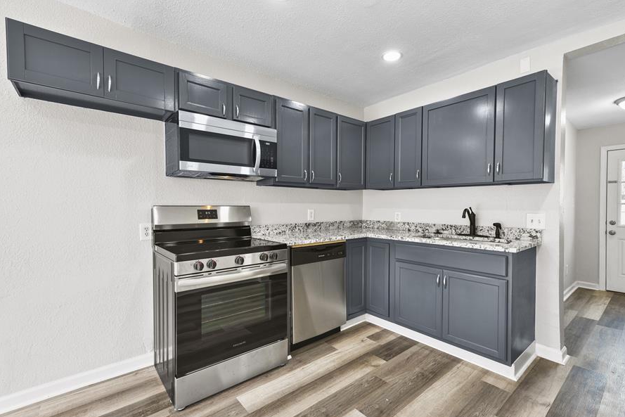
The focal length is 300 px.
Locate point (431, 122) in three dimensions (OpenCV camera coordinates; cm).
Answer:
(119, -86, 288)

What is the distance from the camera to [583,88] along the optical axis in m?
3.06

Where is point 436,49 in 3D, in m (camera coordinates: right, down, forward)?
(1.06, -1.35, 2.45)

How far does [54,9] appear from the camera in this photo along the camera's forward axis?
6.62 feet

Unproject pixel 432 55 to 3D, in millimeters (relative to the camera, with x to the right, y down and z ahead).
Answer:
(1068, -1354, 2546)

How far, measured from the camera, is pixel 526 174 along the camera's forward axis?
2.25 m

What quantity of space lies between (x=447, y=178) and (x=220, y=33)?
91.1 inches

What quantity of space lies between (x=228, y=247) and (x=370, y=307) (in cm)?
168

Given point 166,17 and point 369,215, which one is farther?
point 369,215

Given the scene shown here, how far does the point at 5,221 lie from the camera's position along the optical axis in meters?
1.92

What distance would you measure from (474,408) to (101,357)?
8.49ft

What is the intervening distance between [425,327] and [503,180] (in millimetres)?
1439

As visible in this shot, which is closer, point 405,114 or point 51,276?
point 51,276

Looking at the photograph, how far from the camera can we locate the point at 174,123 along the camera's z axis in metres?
2.34

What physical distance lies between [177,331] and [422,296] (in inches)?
78.2

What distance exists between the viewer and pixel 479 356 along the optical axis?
2.30 metres

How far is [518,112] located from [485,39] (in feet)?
2.09

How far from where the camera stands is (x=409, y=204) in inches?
136

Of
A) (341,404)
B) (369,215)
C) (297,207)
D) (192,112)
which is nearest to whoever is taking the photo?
(341,404)

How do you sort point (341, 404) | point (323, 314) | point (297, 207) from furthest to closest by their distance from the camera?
point (297, 207) > point (323, 314) > point (341, 404)

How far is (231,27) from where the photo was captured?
2.22m

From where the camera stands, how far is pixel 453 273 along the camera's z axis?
2.40 m
